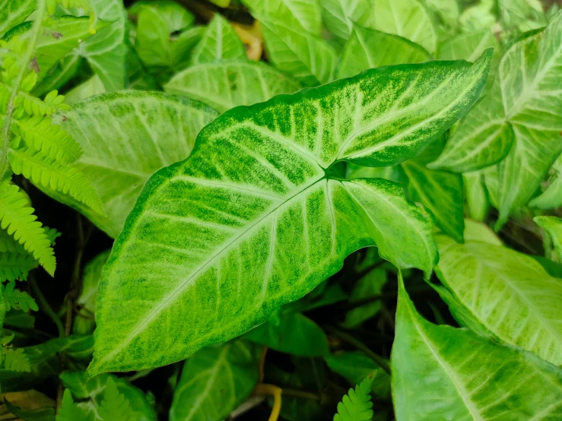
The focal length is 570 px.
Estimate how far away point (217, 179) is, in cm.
19.8
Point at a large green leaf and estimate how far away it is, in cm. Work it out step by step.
Position in the image: (273, 211)
Edges: (90, 369), (489, 56)
Apparent size = √((489 − 90)² + (369 − 56)²) = 507 px
Physical size ≈ 17.7 cm
Depth = focal length × physical size ÷ apparent size = 570 × 17.7 ÷ 507 = 19.9 cm
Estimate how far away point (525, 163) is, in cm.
27.7
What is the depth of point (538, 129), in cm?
27.3
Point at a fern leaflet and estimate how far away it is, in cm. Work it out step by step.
Position in the image: (55, 176)
Edges: (10, 152), (103, 205)
Apparent size = √((103 − 10)² + (205 − 152)²) = 107 px
Physical size ≈ 3.8 cm
Depth = focal length × physical size ÷ apparent size = 570 × 3.8 ÷ 107 = 20.2 cm
